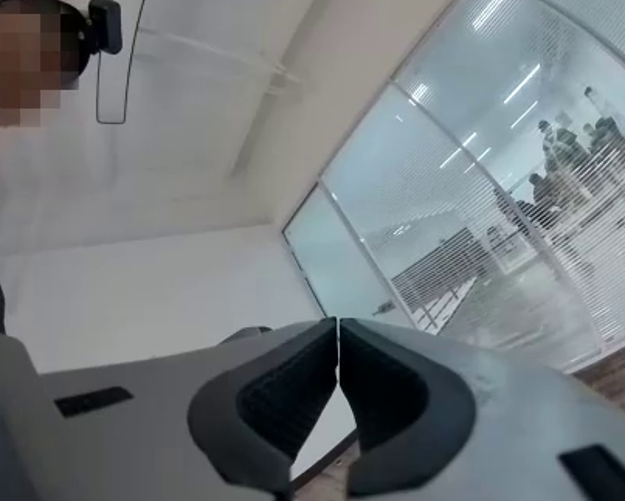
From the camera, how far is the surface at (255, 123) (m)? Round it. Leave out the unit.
2.2

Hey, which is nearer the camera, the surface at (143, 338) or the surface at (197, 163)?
surface at (143, 338)

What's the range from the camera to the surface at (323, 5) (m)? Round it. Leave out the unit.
1.2

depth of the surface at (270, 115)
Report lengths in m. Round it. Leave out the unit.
2.1

